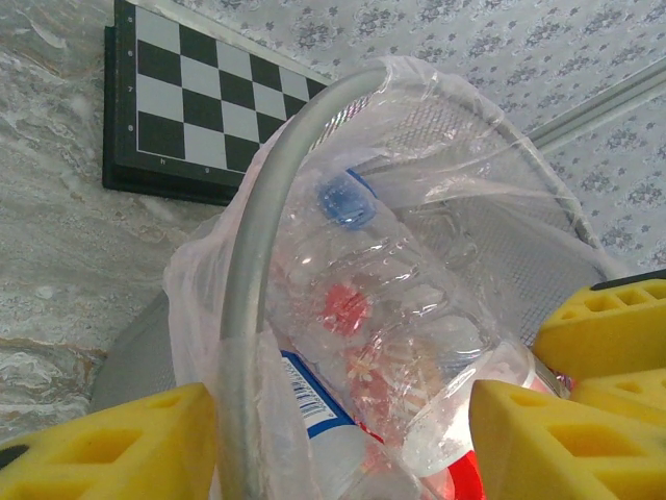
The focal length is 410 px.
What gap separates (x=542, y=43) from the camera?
0.63m

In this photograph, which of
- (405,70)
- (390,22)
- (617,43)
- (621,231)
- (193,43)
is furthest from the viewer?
(621,231)

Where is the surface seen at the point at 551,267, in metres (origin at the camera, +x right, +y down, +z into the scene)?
(0.133, 0.010, 0.253)

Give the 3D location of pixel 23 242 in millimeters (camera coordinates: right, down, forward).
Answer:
(-233, -6, 299)

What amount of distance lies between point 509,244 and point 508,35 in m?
0.50

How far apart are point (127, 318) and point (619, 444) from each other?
33.9 cm

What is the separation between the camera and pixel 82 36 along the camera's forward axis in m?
0.38

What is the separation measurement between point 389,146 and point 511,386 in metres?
0.14

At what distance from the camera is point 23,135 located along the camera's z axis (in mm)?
322

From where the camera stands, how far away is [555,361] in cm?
16.3

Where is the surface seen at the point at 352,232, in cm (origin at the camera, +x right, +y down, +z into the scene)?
(0.7, -0.9, 21.3)

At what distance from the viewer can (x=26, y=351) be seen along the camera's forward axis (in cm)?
27.8

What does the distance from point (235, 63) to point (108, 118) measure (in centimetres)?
15.5

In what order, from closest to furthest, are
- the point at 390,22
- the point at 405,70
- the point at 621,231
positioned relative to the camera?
the point at 405,70 < the point at 390,22 < the point at 621,231

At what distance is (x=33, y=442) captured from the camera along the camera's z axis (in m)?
0.07

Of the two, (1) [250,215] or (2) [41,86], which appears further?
(2) [41,86]

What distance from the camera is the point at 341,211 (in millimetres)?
208

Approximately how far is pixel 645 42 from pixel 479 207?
0.66 metres

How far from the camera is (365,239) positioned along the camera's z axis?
217 mm

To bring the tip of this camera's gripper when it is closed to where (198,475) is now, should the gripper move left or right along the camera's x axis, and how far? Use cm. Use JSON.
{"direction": "left", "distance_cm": 2.9}

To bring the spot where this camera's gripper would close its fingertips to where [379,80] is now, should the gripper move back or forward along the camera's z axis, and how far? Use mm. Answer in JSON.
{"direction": "forward", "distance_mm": 53}

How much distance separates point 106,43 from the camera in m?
0.39

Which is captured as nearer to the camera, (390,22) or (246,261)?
(246,261)

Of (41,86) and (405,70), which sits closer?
(405,70)

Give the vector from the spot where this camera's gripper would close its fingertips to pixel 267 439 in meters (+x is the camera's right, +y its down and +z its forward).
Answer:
(-0.015, 0.002, -0.014)

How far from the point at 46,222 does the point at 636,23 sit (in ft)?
2.66

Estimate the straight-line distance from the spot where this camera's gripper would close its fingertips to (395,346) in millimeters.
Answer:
120
